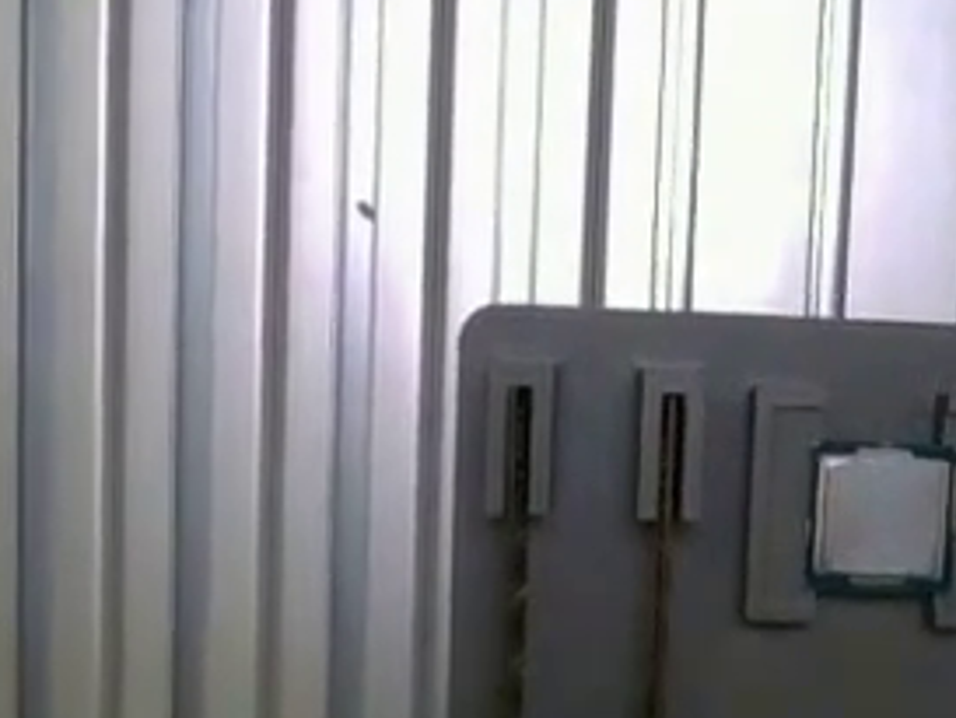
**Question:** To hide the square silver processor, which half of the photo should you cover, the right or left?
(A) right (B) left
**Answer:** A

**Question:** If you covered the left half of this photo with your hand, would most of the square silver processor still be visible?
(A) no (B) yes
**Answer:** B

